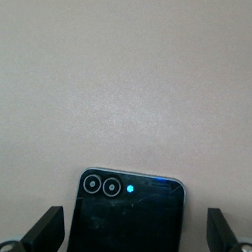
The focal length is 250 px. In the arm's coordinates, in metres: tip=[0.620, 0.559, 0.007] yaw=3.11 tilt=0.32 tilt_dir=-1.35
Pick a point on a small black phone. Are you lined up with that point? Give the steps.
Small black phone: pixel (124, 229)
Going straight down, the gripper lands at: (138, 214)
Offset right in the picture ≈ -0.009 m
Offset up in the picture ≈ -0.010 m
Picture right, in the arm's axes = (cos(yaw), sin(yaw)) = (cos(3.11), sin(3.11)) = (-1.000, 0.032)
Picture up, in the arm's axes = (-sin(yaw), cos(yaw)) = (-0.032, -1.000)
Move = offset right * picture right + offset up * picture up = -0.009 * (-1.000, 0.032) + (-0.010) * (-0.032, -1.000) = (0.009, 0.010) m
Goal = tip + move = (0.620, 0.559) + (0.009, 0.010) = (0.629, 0.569) m
Length of the move = sqrt(0.009^2 + 0.010^2) = 0.013 m
Lined up (within 0.02 m)? 0.013 < 0.02, so yes
